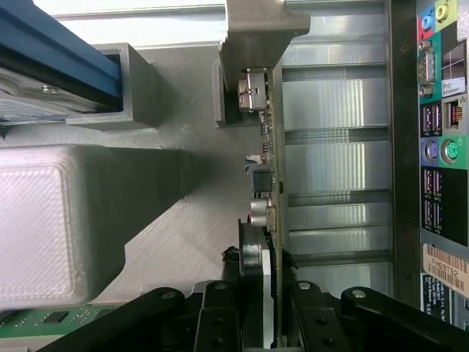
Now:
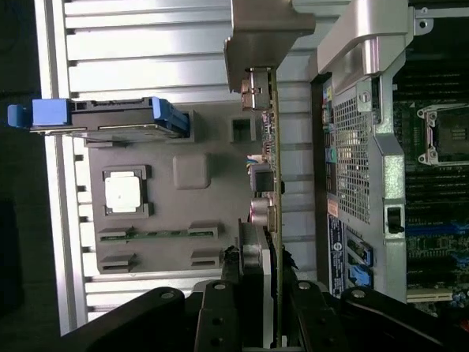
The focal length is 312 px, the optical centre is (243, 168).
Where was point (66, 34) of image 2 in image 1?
out of view
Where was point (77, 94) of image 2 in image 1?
out of view
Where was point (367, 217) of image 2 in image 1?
out of view
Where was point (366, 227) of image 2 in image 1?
out of view
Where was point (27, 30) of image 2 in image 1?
out of view
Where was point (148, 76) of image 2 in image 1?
out of view
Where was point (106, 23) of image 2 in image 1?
out of view
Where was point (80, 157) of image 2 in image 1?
out of view
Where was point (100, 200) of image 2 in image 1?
out of view
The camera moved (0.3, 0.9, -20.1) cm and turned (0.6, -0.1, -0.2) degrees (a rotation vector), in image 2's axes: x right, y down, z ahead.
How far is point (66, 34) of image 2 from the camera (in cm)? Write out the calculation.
Match in image 1: out of view, so can't triangulate
Depth by eye ~ 39.4 cm
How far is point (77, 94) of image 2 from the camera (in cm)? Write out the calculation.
Match in image 1: out of view, so can't triangulate
Depth by eye ~ 39.7 cm
